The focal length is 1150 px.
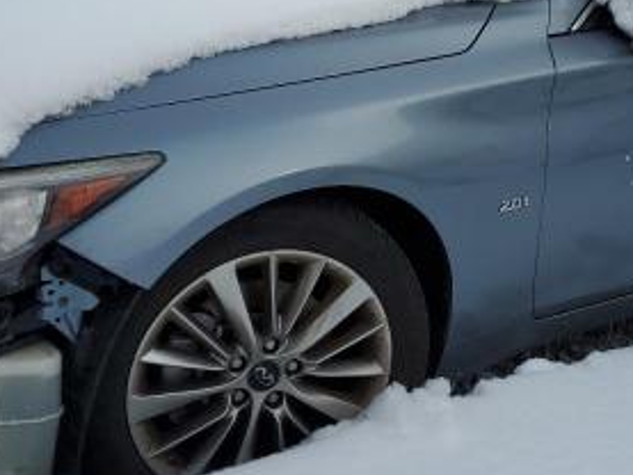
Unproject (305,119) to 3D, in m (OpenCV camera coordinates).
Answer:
(-0.02, -0.22, 2.17)

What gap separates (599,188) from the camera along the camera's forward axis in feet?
8.47

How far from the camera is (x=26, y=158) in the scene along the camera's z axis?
6.60ft

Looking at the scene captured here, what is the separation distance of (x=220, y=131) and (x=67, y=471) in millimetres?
682

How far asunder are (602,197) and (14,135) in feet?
4.31

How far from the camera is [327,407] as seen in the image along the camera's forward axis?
2385 mm

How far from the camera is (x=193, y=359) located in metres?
2.20

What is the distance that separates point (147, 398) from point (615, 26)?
131cm

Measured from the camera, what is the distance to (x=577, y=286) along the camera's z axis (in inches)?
104

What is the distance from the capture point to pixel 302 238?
2.22 meters

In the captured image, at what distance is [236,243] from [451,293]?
0.54 meters

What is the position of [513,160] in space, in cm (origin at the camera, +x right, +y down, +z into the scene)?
(42, -16, 243)

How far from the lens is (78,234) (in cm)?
201

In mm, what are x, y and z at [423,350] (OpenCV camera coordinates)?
(231, 240, 2475)

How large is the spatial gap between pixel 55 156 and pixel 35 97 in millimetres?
110

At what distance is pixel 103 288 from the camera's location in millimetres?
2068

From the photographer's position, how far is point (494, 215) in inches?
96.2
